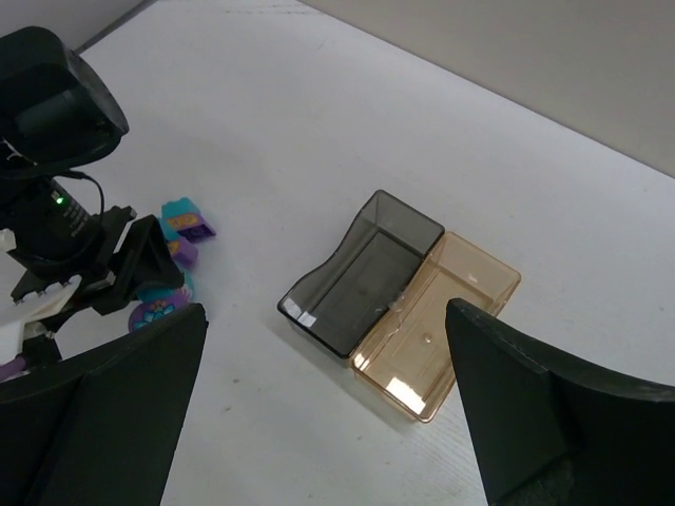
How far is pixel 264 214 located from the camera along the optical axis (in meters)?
0.487

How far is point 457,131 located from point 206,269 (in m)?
0.352

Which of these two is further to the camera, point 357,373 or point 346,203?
point 346,203

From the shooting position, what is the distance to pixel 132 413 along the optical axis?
97 millimetres

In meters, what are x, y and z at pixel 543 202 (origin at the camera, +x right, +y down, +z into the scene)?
(0.237, -0.062, 0.480)

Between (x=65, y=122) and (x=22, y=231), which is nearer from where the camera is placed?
(x=65, y=122)

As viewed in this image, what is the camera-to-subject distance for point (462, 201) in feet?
1.592

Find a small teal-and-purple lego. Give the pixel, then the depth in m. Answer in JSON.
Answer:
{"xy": [185, 226], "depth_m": 0.440}

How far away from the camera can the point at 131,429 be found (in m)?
0.097

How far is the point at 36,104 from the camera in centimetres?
23.1

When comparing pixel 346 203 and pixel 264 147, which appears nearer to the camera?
pixel 346 203

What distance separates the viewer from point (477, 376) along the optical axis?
116mm

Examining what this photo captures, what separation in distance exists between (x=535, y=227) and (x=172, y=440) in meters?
0.448

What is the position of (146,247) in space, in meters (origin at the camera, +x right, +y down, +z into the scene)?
(-0.164, -0.007, 0.352)

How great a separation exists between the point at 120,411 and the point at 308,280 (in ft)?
1.168

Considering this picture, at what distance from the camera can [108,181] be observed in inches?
20.35

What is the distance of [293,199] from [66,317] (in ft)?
0.880

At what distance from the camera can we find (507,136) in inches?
20.68
